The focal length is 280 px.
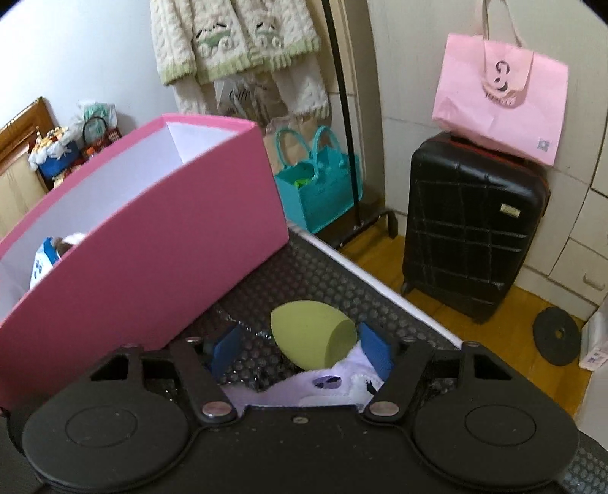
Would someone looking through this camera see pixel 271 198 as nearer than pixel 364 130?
Yes

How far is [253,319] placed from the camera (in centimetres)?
20.3

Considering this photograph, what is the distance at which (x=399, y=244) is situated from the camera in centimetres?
108.7

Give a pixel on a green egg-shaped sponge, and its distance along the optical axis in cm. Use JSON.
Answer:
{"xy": [312, 340], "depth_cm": 14.5}

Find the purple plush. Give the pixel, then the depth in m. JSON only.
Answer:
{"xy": [327, 388], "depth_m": 0.124}

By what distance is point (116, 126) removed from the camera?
1011mm

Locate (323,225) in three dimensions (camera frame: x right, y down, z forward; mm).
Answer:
(83, -138, 990)

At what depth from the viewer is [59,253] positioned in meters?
0.190

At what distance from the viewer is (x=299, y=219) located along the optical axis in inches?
37.16

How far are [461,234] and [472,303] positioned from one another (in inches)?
9.43

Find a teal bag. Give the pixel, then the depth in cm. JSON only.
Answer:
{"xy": [319, 190], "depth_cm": 90.3}

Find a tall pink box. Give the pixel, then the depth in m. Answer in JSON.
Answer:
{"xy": [152, 243], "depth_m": 0.157}

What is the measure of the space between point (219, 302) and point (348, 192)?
860mm

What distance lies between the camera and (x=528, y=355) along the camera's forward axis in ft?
2.157

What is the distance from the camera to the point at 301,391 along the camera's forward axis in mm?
121

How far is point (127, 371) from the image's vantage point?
6.8cm

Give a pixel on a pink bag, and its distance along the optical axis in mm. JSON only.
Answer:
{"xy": [502, 95], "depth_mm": 415}

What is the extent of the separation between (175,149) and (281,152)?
28.46 inches

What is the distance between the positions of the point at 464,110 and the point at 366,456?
2.294 ft

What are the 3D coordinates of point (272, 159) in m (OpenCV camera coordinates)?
(-0.101, -0.394, 1.011)

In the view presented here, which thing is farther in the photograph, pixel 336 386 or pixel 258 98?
pixel 258 98

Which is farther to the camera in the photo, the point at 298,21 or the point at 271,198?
the point at 298,21

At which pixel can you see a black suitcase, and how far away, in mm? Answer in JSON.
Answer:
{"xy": [471, 228], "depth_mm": 592}
